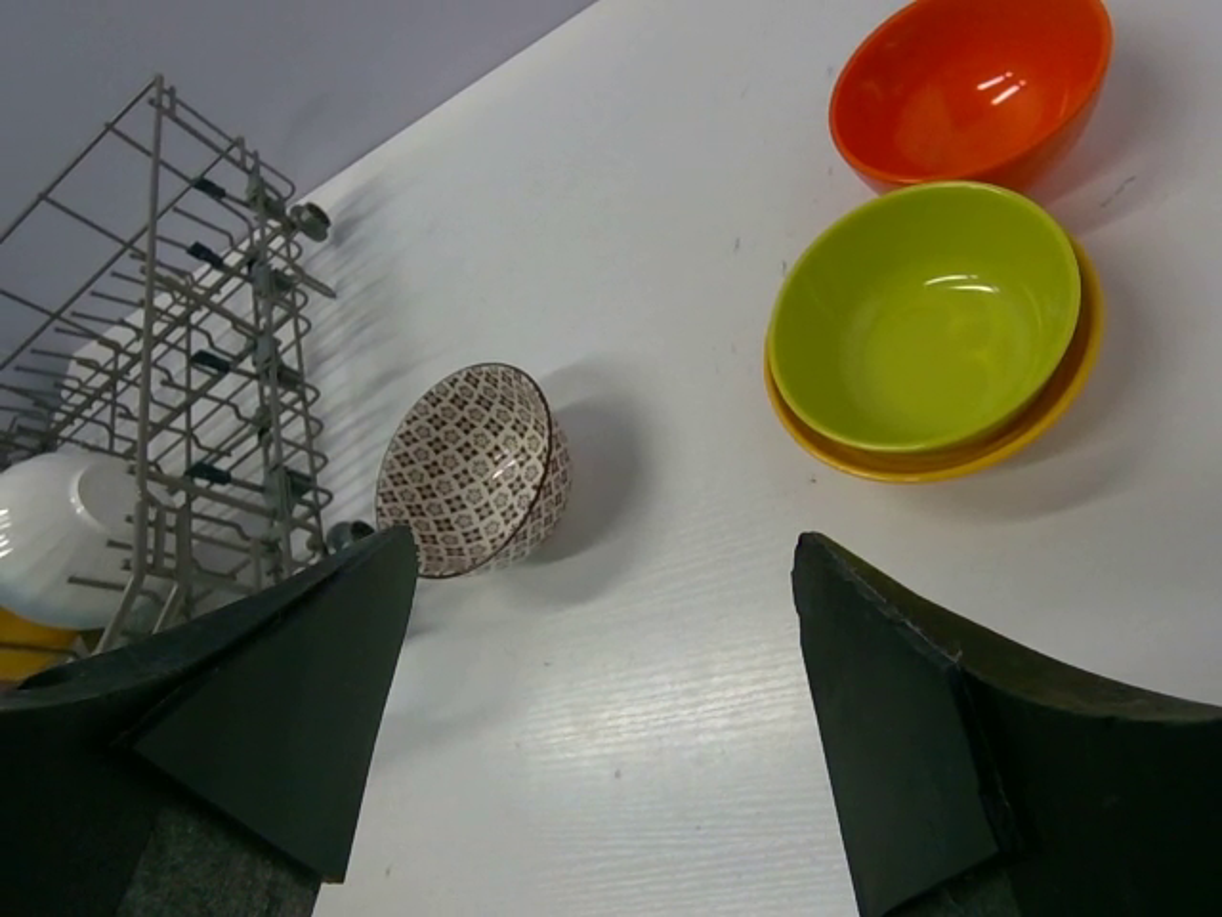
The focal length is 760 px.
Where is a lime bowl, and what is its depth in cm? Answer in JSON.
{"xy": [927, 316], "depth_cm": 32.6}
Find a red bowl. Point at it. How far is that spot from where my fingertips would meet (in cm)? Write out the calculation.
Where the fingertips would meet: pixel (598, 550), depth: about 14.9 cm
Red bowl: pixel (978, 90), depth: about 34.8 cm
Forward = object depth - fingertip depth = 34.8 - 14.9 = 19.9 cm
Right of the fingertips: about 16.9 cm
Down from the fingertips: about -18.7 cm
Distance = sqrt(forward^2 + right^2 + down^2) = sqrt(19.9^2 + 16.9^2 + (-18.7)^2) = 32.1 cm
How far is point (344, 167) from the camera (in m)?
0.701
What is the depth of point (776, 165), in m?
0.430
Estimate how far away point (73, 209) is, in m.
0.701
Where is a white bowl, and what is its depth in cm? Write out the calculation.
Position in the image: (65, 501)
Opposite edges: (67, 453), (67, 627)
Apparent size = 627 - 453 = 174 px
Real size: about 11.2 cm
Depth = focal length * real size / apparent size = 760 * 11.2 / 174 = 48.9 cm
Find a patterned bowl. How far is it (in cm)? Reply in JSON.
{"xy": [472, 472], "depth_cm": 42.1}
